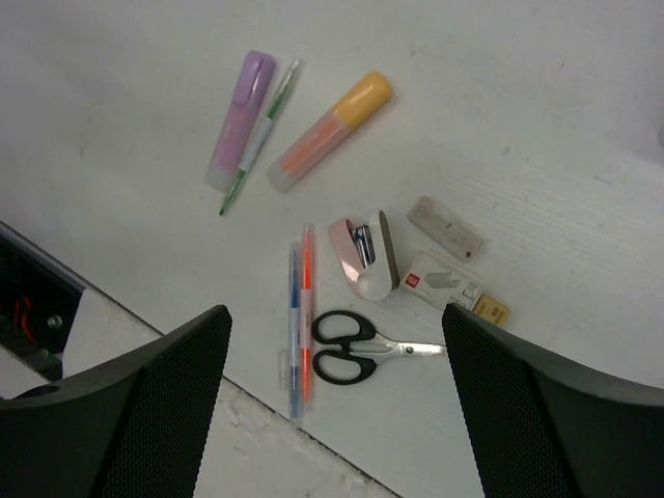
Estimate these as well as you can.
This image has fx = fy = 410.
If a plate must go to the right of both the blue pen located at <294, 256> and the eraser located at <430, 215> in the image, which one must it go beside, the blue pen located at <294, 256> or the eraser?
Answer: the eraser
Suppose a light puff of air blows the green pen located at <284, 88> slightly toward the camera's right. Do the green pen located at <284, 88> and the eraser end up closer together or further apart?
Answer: closer together
